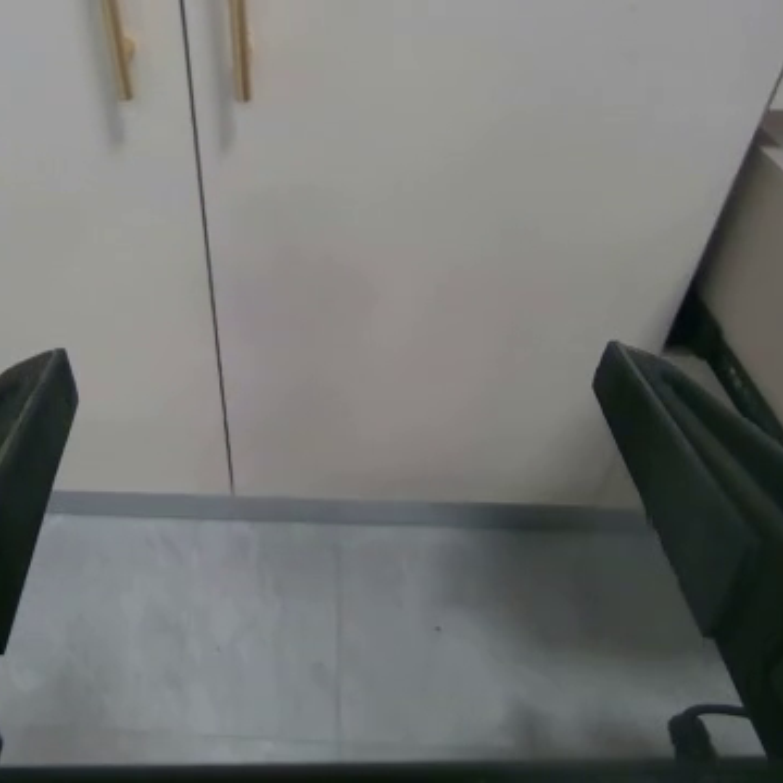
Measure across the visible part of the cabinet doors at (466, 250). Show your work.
Actual size ≈ 40.4 cm
Endpoints: (212, 250), (701, 250)
Size in the image = 701 - 212 = 489 px
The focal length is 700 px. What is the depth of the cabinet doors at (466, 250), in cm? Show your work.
Distance from the camera = focal length × actual size / size in the image = 700 × 40.4 / 489 = 57.8 cm
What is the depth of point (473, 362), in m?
0.664
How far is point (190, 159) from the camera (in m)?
0.533
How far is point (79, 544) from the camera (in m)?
0.893
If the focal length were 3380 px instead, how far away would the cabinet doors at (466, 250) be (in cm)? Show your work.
Distance from the camera = focal length × actual size / size in the image = 3380 × 40.4 / 489 = 279.2 cm
